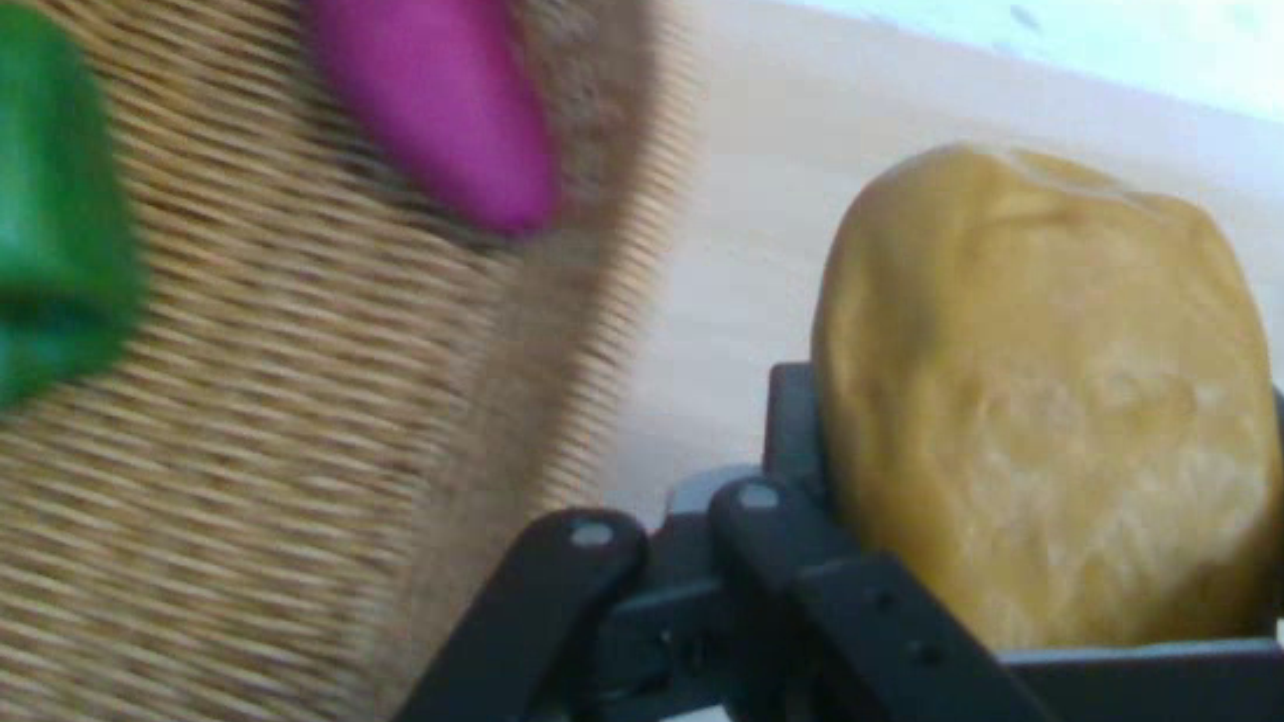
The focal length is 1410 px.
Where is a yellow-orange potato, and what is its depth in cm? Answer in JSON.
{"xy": [1041, 391], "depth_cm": 14.2}
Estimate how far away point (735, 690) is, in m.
0.137
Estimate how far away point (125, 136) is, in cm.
35.2
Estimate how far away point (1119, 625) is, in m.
0.133
